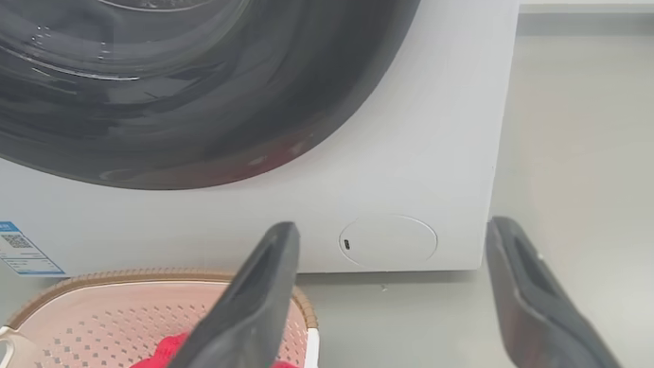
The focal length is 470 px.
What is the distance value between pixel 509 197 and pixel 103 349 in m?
0.549

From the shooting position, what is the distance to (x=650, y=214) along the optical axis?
594 millimetres

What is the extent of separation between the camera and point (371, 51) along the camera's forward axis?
300 millimetres

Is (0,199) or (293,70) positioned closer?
(293,70)

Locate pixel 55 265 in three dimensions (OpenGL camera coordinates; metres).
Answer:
(-0.352, -0.107, -0.649)

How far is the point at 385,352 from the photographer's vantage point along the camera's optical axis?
0.528m

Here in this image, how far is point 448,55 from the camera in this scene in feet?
1.135

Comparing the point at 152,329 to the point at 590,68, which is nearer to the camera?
the point at 152,329

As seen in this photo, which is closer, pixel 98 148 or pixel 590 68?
pixel 98 148

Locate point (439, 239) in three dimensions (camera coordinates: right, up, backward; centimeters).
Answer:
(12.9, -6.5, -52.9)

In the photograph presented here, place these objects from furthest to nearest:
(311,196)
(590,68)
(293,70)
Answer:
(590,68) → (311,196) → (293,70)

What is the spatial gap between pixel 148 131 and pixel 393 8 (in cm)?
25.3

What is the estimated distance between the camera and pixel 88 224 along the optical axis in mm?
576

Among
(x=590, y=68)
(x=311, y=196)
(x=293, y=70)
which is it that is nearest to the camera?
(x=293, y=70)

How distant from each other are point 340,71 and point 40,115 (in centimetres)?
26.8

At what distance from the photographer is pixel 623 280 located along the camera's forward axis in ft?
1.783

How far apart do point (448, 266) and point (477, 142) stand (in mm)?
203

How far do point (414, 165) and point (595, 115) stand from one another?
0.467 m

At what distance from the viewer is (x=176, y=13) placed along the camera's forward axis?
39.7cm

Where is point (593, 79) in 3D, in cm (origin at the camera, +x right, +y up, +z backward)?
(48.2, 19.0, -79.6)

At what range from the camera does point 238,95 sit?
0.382 meters

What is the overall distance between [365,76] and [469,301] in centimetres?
34.0

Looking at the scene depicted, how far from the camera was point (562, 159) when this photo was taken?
0.679 metres
